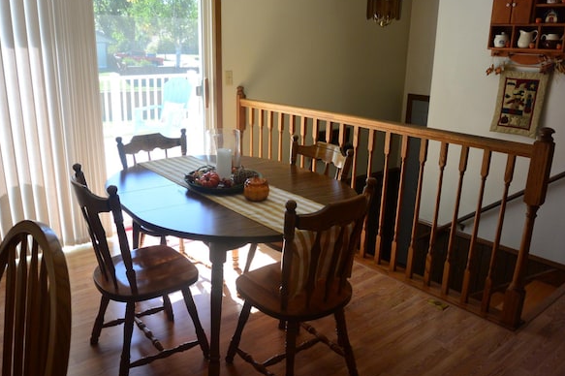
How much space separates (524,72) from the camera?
13.6ft

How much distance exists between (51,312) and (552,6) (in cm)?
418

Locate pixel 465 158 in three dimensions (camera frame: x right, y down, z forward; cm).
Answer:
(94, -15, 253)

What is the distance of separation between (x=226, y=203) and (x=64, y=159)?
1.64 metres

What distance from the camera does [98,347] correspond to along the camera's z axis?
226 cm

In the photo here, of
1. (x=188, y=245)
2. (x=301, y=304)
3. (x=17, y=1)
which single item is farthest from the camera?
(x=188, y=245)

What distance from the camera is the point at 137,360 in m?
2.16

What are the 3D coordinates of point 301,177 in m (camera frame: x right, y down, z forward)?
(0.10, -0.05, 2.54)

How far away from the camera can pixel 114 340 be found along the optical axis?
91.2 inches

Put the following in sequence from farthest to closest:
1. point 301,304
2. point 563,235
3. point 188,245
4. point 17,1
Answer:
1. point 563,235
2. point 188,245
3. point 17,1
4. point 301,304

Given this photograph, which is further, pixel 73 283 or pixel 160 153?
pixel 160 153

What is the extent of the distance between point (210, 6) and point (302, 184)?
202cm

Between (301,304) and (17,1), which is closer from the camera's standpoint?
(301,304)

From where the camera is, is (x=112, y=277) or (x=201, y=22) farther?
(x=201, y=22)

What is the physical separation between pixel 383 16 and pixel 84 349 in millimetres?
3402

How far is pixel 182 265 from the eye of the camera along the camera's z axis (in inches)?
84.6

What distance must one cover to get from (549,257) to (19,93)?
13.9 feet

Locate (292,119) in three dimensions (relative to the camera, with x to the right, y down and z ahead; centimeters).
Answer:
(7, -49, 348)

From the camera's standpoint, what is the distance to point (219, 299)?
75.5 inches

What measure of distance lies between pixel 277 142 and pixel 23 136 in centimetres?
229

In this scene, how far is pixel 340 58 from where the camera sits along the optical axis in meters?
4.96

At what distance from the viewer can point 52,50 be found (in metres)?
2.98

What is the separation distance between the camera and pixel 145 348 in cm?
228
